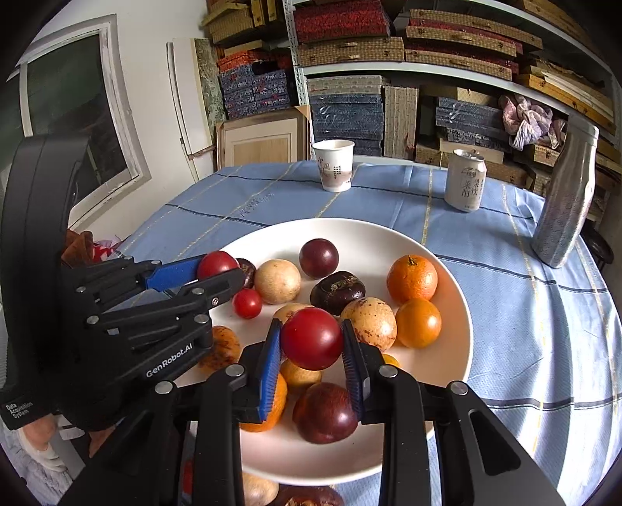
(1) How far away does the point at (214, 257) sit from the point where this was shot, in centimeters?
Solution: I'd estimate 16 cm.
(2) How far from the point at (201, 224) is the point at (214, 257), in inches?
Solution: My estimate is 11 in.
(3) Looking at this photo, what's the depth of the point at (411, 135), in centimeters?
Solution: I'd say 102 cm.
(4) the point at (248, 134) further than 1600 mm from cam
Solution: No.
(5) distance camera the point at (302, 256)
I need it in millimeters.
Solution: The camera is 234 mm from the point at (302, 256).
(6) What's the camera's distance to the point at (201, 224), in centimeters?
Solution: It's roughly 39 cm from the lens.
